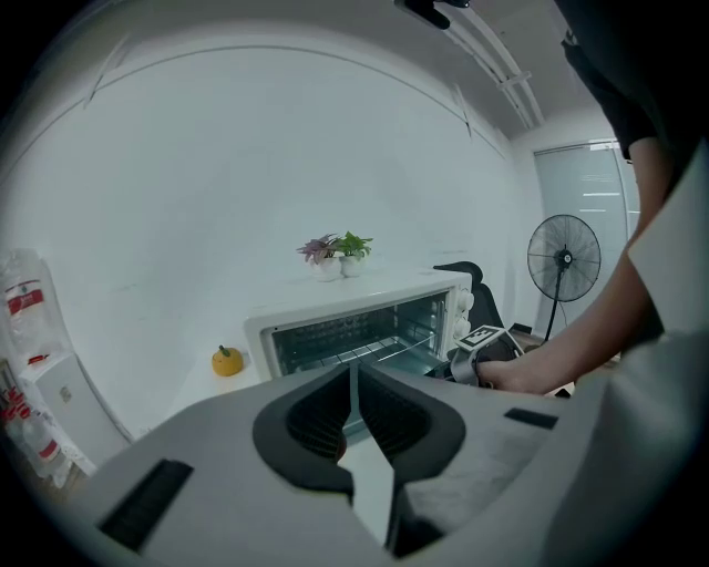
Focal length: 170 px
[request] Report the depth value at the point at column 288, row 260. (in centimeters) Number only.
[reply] 54.9
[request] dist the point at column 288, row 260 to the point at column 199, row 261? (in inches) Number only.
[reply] 11.7
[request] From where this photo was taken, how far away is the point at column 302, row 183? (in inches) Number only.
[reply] 21.0
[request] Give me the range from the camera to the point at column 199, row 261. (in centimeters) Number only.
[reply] 42.2
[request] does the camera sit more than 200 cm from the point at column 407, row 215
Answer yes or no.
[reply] no
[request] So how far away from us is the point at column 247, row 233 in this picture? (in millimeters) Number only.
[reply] 479
